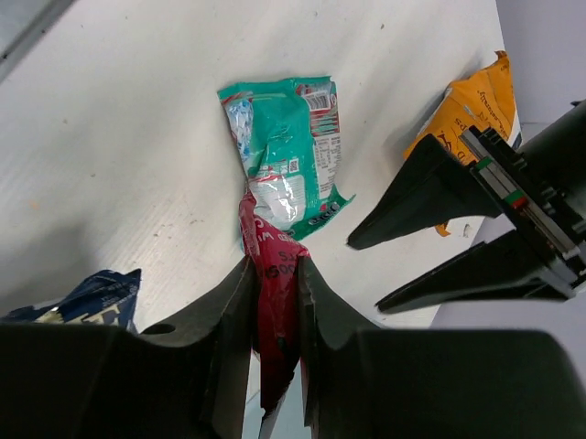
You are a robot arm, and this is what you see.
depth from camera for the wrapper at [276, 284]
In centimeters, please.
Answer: 11.9 cm
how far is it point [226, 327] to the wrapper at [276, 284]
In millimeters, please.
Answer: 43 mm
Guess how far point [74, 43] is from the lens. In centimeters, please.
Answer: 22.3 cm
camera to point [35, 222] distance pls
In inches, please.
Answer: 9.1 in
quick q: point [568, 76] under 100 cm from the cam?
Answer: yes
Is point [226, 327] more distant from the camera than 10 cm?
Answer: no
